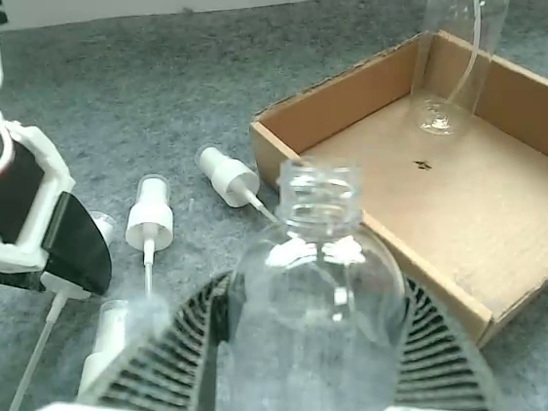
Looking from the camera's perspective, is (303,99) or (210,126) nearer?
(303,99)

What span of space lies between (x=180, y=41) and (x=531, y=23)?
0.302 m

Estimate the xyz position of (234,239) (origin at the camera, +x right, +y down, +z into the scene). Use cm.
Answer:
(-2.2, 1.8, 24.0)

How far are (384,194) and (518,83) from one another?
0.105 metres

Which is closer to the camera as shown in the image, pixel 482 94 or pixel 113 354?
pixel 113 354

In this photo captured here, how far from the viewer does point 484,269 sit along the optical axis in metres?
0.215

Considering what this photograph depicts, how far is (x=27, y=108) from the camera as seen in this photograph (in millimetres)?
332

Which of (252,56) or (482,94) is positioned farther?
(252,56)

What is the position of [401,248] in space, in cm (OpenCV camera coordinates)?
(5.2, 1.8, 17.6)

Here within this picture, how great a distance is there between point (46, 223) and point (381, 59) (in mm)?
212

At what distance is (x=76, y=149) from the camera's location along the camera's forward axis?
0.298m

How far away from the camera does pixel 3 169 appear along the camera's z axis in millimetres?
145

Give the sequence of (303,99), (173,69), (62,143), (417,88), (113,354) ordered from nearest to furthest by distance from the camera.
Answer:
(113,354)
(303,99)
(417,88)
(62,143)
(173,69)

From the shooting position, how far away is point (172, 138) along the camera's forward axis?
0.298 m

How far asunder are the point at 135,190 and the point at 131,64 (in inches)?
5.64

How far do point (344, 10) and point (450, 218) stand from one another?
250 millimetres

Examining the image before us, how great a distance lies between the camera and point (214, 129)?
30.3 cm

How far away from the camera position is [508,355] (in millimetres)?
186

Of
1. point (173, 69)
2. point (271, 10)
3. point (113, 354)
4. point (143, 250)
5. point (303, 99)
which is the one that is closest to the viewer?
point (113, 354)

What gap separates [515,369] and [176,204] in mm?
190

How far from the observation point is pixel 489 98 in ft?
0.901

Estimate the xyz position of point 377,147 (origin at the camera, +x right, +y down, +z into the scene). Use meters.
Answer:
(0.066, -0.037, 0.276)

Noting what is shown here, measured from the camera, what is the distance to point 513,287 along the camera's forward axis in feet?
0.677
